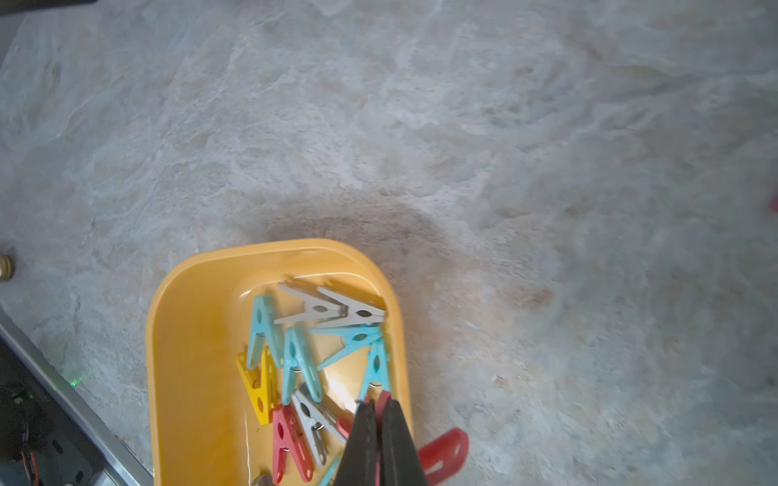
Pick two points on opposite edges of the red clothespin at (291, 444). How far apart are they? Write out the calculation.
True size ≈ 2.4 cm
Edge pixels: (273, 444), (304, 444)
Size in the image = 304 - 273 = 31 px
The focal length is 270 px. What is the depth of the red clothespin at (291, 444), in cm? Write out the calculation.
Distance = focal length * true size / size in the image = 270 * 2.4 / 31 = 20.9 cm
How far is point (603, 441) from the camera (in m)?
0.180
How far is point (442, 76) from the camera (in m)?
0.209
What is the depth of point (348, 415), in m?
0.210
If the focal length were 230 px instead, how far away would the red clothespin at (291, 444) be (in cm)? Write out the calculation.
Distance = focal length * true size / size in the image = 230 * 2.4 / 31 = 17.8 cm
